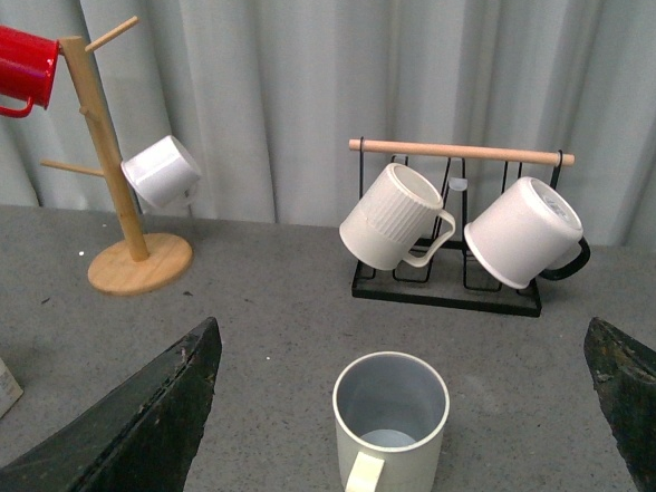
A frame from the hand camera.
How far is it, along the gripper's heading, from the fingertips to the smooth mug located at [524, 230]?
Approx. 305 mm.

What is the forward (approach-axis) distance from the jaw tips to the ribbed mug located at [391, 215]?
337 mm along the approach axis.

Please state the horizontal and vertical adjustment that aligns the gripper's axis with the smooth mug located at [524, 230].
The gripper should go 156 mm right and 151 mm down.

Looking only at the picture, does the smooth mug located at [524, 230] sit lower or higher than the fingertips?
The smooth mug located at [524, 230] is higher in the picture.

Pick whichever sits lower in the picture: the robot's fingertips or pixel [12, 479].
Pixel [12, 479] is lower in the picture.

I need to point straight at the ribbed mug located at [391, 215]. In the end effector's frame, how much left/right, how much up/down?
To center the ribbed mug located at [391, 215] on the tool axis, the gripper moves 26 mm right and 152 mm down.

